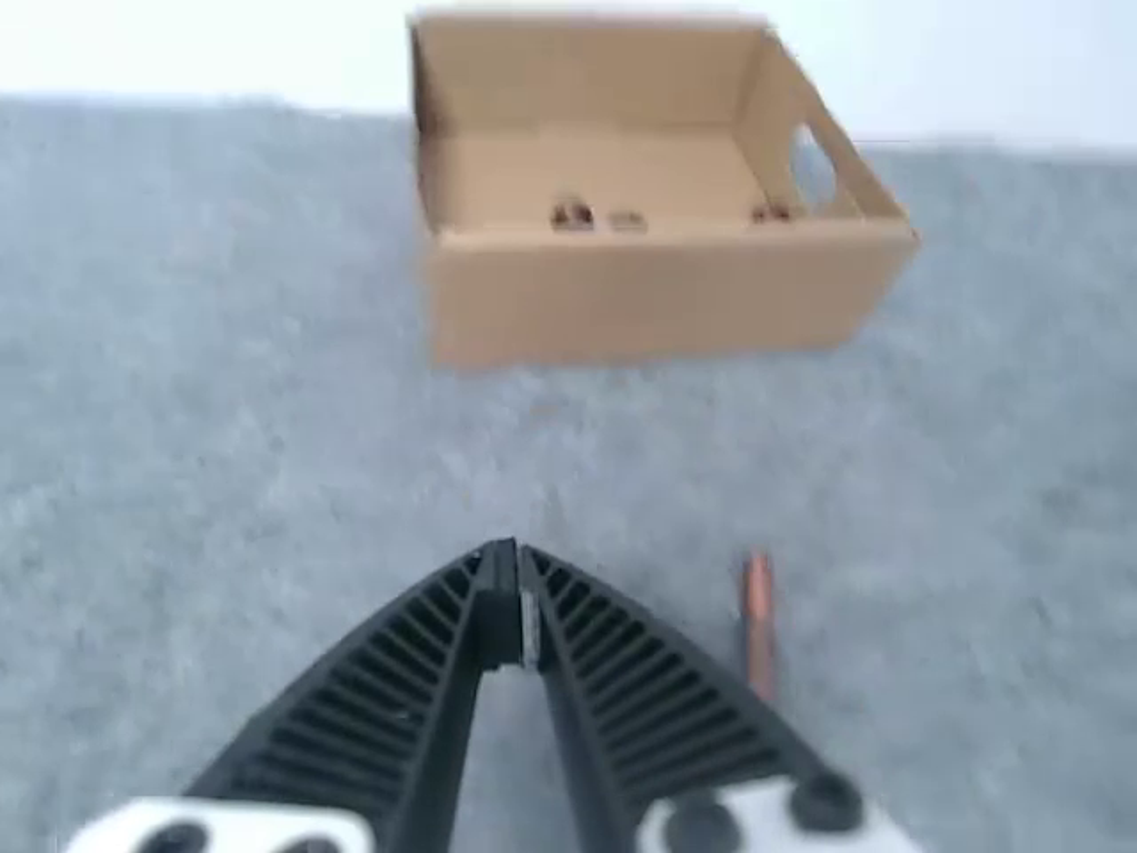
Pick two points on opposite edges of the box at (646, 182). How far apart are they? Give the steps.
Physical size ≈ 21.2 cm
Endpoints: (419, 192), (873, 174)
Apparent size = √((873 − 419)² + (192 − 174)²) = 454 px
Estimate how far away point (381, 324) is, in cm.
34.1
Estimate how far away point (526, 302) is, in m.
0.305
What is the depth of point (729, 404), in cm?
33.4
